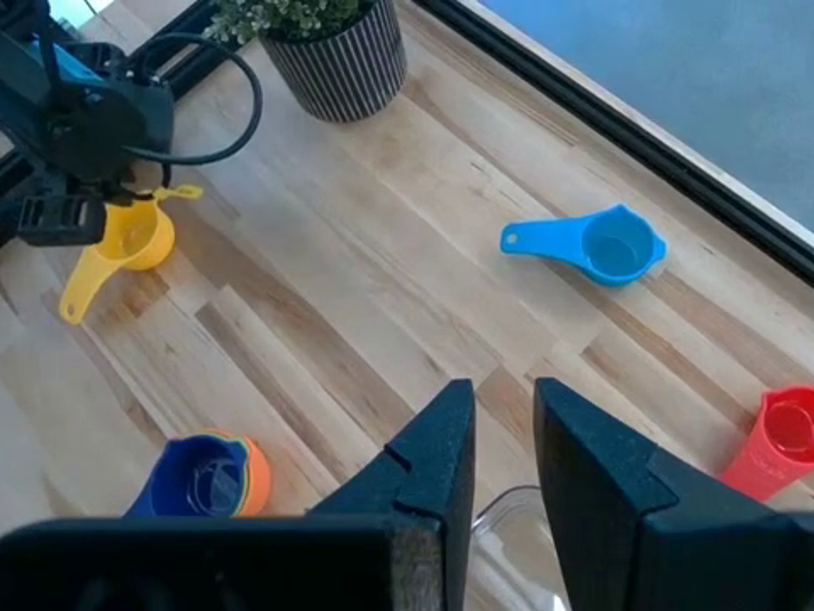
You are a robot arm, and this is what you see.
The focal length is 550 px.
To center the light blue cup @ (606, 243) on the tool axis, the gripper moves 12.1 centimetres to the right and 6.3 centimetres down.
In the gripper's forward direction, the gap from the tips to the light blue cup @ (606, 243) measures 38.1 centimetres.
